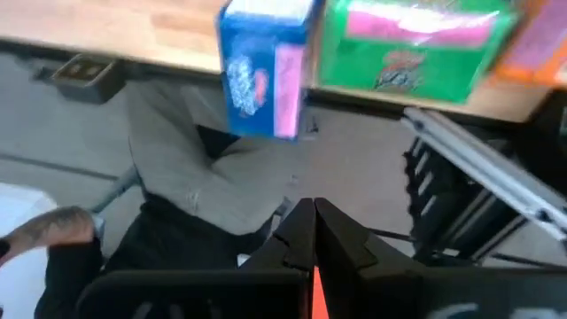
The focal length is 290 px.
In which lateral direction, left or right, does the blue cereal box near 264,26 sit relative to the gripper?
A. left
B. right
A. left

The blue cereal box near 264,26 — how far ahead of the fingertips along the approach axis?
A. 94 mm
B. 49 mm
B. 49 mm

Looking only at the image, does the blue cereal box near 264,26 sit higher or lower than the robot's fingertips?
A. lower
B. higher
B. higher

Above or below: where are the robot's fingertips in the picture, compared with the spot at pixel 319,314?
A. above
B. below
A. above

